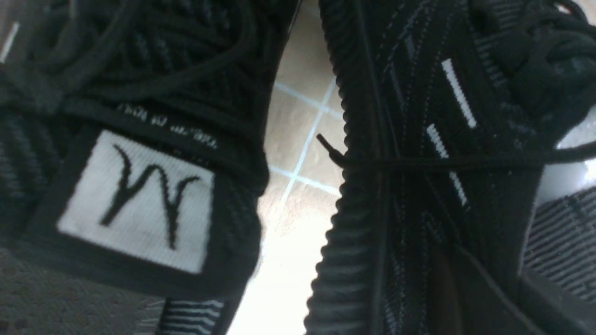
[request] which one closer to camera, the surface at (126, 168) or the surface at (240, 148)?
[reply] surface at (126, 168)
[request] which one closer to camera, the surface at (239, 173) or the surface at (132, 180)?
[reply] surface at (132, 180)
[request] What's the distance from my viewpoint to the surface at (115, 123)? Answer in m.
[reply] 0.086
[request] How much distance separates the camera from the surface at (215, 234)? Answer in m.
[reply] 0.087
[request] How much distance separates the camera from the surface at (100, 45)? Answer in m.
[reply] 0.092
